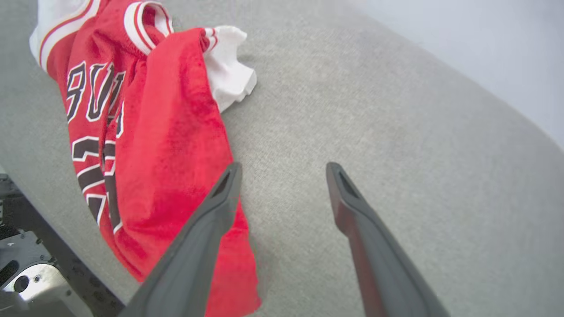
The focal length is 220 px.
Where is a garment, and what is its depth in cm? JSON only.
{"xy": [149, 132], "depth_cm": 16.3}
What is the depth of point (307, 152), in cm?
23.2
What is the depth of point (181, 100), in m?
0.169
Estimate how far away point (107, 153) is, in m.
0.187
